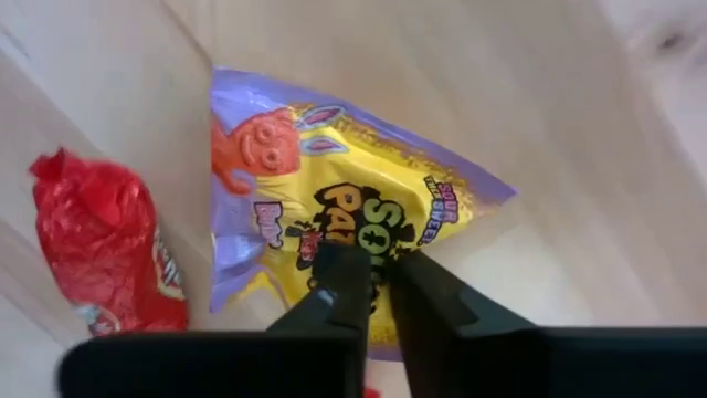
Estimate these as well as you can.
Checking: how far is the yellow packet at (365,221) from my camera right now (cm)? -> 9.7
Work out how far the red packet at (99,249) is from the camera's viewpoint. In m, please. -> 0.093
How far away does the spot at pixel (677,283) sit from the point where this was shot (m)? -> 0.112
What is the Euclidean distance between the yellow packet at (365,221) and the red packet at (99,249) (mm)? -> 69
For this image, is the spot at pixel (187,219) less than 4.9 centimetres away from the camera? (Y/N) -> N
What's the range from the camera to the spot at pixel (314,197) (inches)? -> 3.8
